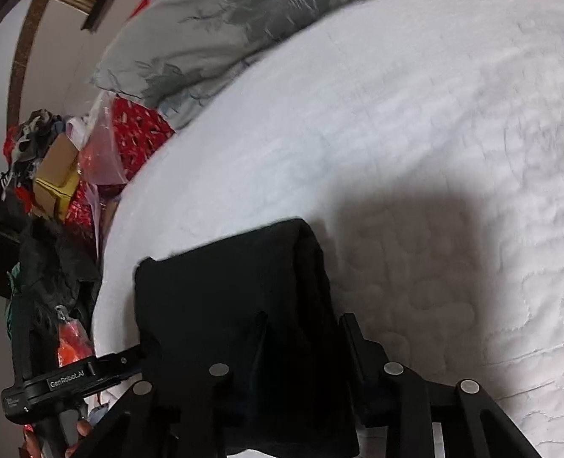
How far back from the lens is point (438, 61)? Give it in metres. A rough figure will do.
0.13 metres

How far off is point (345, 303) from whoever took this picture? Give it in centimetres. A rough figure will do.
12 centimetres

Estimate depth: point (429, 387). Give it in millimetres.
61 millimetres

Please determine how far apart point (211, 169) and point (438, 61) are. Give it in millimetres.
242 millimetres

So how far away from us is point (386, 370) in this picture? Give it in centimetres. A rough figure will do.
7 centimetres

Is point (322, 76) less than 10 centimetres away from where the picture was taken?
no

